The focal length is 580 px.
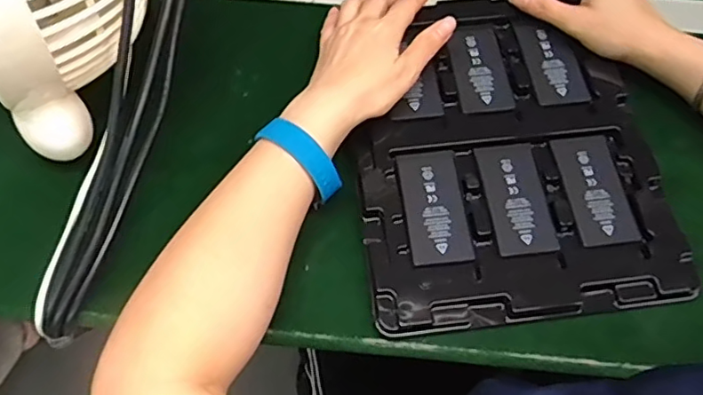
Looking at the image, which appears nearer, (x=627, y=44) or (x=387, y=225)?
(x=387, y=225)

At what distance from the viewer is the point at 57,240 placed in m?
0.406

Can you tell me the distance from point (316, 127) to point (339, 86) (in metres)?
0.039

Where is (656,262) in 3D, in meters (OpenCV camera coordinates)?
(0.209, 0.045, 0.390)

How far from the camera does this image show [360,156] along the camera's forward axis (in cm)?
43.1

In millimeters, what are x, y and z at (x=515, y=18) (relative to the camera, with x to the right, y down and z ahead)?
(139, -151, 481)

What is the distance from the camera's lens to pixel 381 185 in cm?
41.6

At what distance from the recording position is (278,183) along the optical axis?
37.5 centimetres

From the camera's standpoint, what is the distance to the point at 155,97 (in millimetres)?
422

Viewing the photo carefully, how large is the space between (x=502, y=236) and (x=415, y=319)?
8.7cm

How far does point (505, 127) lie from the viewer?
44.0 centimetres

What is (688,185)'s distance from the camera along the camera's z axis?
42.2 cm

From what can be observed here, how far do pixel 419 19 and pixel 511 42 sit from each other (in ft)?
0.269

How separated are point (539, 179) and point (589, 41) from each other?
0.133 m

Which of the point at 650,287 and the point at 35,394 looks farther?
the point at 35,394

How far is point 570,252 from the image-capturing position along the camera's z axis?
394 mm

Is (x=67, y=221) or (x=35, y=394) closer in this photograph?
(x=67, y=221)

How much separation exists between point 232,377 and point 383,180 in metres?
0.169

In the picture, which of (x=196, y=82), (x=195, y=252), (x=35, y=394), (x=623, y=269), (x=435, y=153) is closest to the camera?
(x=195, y=252)

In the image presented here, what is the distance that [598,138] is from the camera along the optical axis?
0.434 m

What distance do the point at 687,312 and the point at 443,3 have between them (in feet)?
1.013

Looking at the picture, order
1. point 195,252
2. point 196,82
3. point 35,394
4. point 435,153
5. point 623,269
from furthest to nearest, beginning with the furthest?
point 35,394
point 196,82
point 435,153
point 623,269
point 195,252

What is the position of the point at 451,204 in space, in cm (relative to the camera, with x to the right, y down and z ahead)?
(7.2, 0.5, 41.2)
